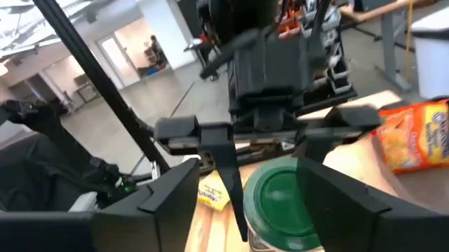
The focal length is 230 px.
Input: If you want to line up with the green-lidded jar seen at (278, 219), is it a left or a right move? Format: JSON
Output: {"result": "right"}
